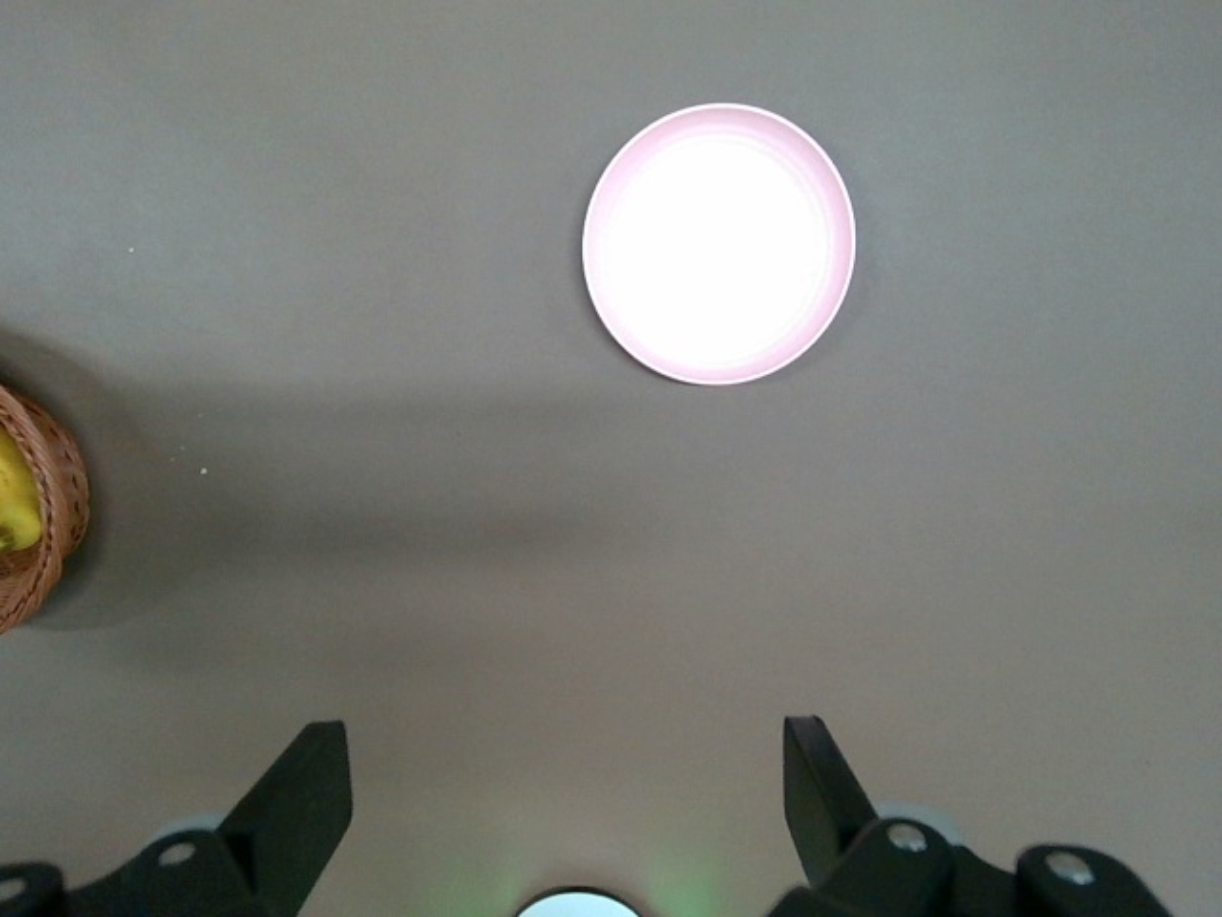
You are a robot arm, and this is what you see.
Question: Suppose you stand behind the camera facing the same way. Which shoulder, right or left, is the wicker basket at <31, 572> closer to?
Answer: left

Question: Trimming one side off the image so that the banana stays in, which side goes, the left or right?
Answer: right

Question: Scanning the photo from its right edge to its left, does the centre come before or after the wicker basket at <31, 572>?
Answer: before

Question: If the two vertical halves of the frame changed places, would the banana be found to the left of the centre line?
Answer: no

